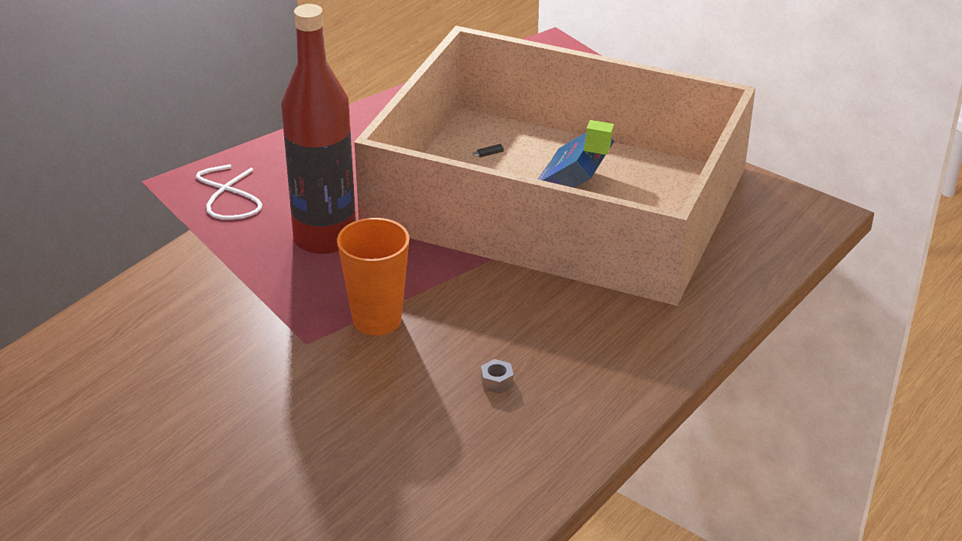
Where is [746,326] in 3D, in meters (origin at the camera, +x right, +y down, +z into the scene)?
(0.296, 0.062, 1.704)

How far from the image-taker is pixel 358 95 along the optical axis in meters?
3.854

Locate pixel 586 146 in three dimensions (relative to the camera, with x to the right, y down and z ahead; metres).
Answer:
(0.127, -0.149, 1.841)

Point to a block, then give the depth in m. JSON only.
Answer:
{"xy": [598, 137], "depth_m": 1.833}

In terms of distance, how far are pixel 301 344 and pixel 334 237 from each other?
6.71 inches

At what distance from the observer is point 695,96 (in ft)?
6.253

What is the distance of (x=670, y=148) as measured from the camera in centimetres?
196.5

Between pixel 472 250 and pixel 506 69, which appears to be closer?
pixel 472 250

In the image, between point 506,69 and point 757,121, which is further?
point 757,121

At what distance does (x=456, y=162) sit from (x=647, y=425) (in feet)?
1.261

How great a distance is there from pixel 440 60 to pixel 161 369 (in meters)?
0.560

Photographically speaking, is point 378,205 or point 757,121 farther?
point 757,121

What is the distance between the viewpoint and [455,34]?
1978mm

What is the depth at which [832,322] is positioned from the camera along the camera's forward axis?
2.257m

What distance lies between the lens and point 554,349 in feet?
5.485

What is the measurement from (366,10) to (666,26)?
213.9cm

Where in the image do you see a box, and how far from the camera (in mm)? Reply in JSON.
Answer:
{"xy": [572, 164], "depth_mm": 1837}

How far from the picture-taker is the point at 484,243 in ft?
5.873

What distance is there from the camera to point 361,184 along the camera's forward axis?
1812 millimetres
